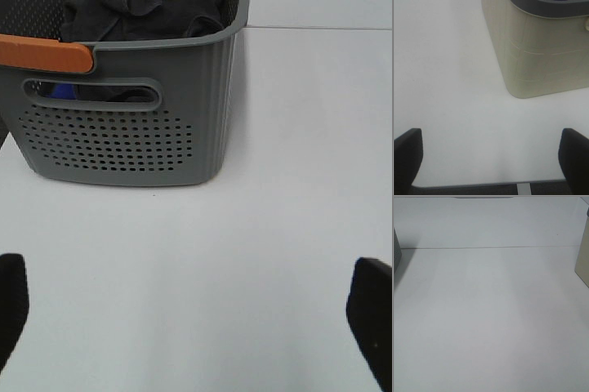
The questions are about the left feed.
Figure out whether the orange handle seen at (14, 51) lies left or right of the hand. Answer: left
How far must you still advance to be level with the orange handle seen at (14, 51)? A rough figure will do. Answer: 24 cm
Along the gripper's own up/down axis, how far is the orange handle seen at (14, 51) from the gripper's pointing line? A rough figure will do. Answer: up 5 cm
